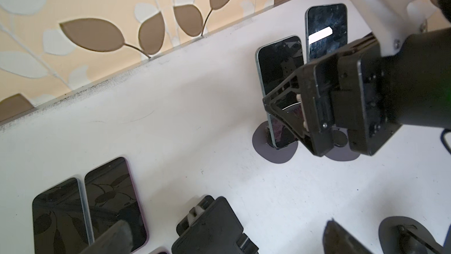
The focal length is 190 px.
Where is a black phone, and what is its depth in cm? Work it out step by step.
Location: (325, 18)
Opposite edges: (305, 33), (347, 32)
Span in the image = √((347 - 305)² + (33 - 32)²) = 42 px
Actual span ≈ 7.3 cm
Depth = focal length · actual span / span in the image = 190 · 7.3 / 42 = 33.0 cm
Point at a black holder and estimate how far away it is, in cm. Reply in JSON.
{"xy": [213, 249], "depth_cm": 21.1}
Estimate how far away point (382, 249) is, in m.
0.278
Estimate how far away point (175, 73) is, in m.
0.464
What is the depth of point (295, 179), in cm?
33.2
